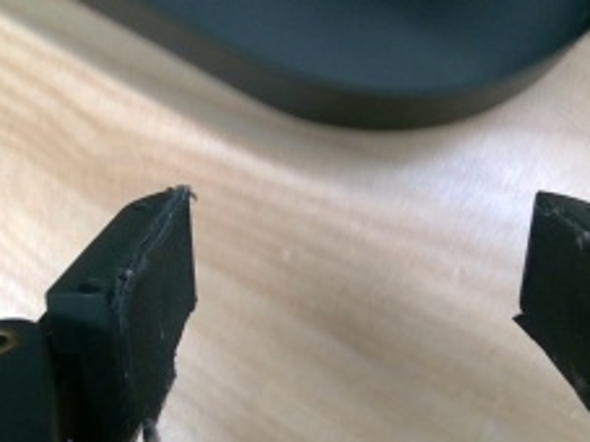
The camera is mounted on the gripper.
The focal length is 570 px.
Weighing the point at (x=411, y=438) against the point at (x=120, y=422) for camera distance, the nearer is the point at (x=120, y=422).
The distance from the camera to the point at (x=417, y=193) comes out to six inches.
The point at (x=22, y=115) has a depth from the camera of six inches.
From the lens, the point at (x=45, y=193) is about six inches away.
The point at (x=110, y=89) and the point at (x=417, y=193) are four inches apart.
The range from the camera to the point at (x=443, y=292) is six inches.
